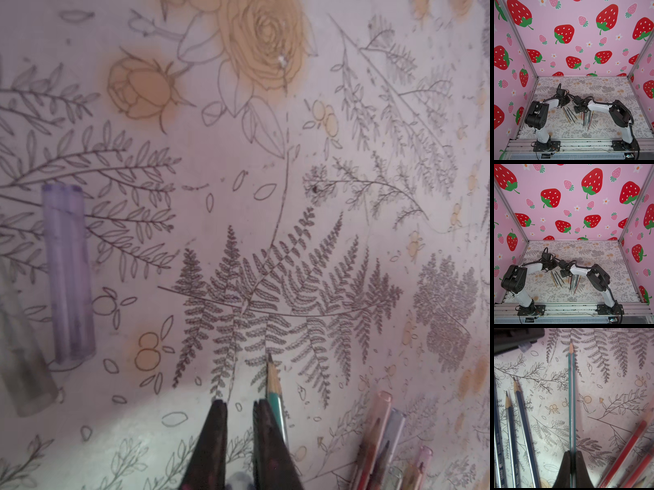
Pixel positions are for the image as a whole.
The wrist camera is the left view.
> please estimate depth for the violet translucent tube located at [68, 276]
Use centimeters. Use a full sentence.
The violet translucent tube located at [68, 276] lies at roughly 7.8 cm from the camera.
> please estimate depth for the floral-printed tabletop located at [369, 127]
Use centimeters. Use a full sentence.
The floral-printed tabletop located at [369, 127] lies at roughly 14.1 cm from the camera.
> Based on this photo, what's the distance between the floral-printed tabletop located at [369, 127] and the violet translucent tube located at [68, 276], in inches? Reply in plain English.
Straight-line distance, the floral-printed tabletop located at [369, 127] to the violet translucent tube located at [68, 276]: 5.8 in.
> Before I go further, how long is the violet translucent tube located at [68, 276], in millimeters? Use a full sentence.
From one end to the other, the violet translucent tube located at [68, 276] is roughly 49 mm.
